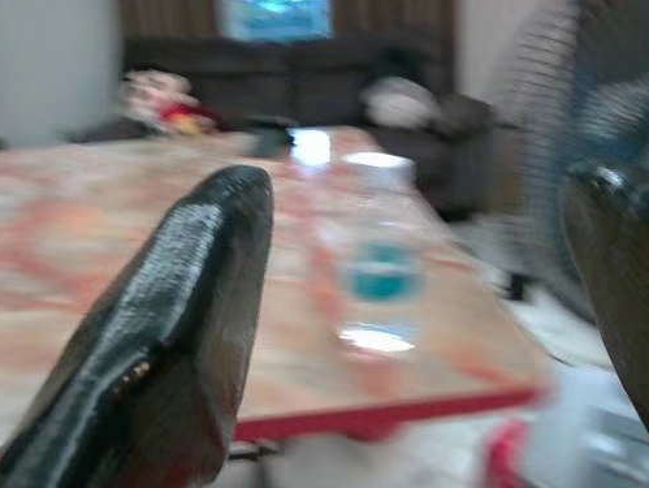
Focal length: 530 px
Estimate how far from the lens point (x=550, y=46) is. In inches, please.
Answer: 15.2 inches
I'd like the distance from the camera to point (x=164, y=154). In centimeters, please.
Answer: 93.0 centimeters
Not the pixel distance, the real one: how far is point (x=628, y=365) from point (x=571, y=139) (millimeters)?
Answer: 378 millimeters
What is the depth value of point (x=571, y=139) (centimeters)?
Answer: 40.8 centimeters
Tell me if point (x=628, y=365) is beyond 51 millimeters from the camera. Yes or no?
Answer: Yes
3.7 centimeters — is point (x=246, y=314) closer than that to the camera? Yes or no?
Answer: No
